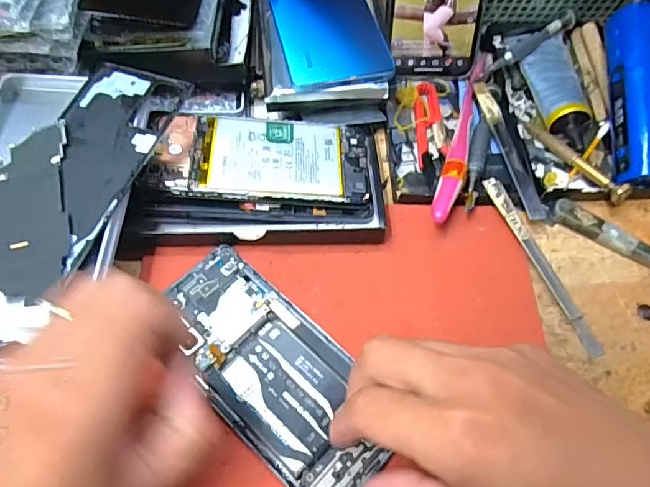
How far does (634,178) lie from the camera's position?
0.346m

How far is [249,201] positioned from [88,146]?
106 millimetres

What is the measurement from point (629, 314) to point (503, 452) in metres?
0.196

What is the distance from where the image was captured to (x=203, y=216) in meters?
0.321

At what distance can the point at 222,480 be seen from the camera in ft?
0.840

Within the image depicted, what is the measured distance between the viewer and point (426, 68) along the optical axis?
405 millimetres

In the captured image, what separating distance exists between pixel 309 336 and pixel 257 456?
7.2 cm

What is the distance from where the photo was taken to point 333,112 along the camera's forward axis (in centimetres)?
37.5

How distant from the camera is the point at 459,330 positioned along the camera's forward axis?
1.003 ft

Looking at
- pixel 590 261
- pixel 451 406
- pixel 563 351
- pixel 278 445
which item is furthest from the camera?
pixel 590 261

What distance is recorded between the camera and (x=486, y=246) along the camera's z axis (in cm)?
33.6

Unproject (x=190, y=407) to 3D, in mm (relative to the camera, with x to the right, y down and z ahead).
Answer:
(-56, 68, 197)

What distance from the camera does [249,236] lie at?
0.315 m

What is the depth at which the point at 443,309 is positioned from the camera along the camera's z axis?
12.30 inches

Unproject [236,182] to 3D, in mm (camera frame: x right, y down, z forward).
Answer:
(-59, -41, 320)

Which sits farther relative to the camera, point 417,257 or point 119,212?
point 417,257

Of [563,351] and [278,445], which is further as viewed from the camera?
[563,351]

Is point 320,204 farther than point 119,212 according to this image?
Yes

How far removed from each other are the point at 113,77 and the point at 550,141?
1.041 ft

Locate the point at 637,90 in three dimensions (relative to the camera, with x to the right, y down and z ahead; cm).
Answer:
(21.5, -10.6, 35.1)

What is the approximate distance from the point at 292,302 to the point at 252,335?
1.28 inches

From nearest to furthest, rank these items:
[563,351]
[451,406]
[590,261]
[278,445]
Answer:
[451,406], [278,445], [563,351], [590,261]

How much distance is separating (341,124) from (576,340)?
0.213m
